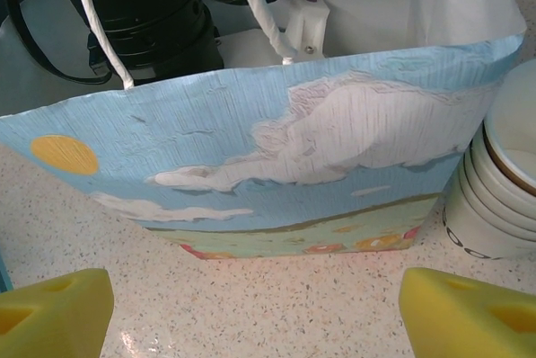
Which vertical rule-of-thirds line is the white cup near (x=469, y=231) farther from: left or right? Answer: left
Would shoving the white cup rightward bring it closer to the middle of the picture? Answer: no
